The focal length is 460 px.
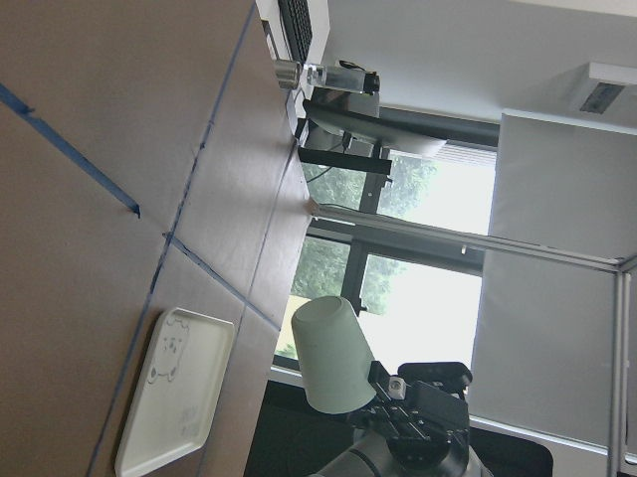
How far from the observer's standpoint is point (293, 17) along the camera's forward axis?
1177mm

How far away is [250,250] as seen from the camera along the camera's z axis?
3.073 ft

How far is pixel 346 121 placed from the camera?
1.047 m

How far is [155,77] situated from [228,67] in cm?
19.4

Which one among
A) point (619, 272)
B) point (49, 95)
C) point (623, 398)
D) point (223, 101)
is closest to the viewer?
point (49, 95)

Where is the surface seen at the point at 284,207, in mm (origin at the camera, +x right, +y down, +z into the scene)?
(-86, -84, 1138)

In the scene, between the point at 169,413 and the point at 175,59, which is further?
the point at 169,413

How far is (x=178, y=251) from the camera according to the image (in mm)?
633

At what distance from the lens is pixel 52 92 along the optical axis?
367mm

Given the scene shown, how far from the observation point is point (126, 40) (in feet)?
1.453

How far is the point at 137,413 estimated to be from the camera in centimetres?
60.0

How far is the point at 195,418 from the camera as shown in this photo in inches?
31.82

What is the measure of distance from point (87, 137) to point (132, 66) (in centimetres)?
9.5

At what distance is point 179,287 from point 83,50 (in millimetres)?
349

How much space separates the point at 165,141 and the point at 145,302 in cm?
19.9

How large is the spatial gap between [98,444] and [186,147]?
370 mm

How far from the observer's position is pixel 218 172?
70.7cm

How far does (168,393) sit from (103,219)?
33.4 centimetres

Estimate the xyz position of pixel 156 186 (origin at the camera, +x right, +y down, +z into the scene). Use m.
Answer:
(-0.190, -0.065, 0.544)

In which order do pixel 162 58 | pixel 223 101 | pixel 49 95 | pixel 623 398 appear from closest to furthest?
pixel 49 95, pixel 162 58, pixel 223 101, pixel 623 398

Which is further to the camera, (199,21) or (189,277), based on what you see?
(189,277)

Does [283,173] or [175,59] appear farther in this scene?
[283,173]

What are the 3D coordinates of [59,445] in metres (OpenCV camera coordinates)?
(-0.259, 0.204, 0.459)
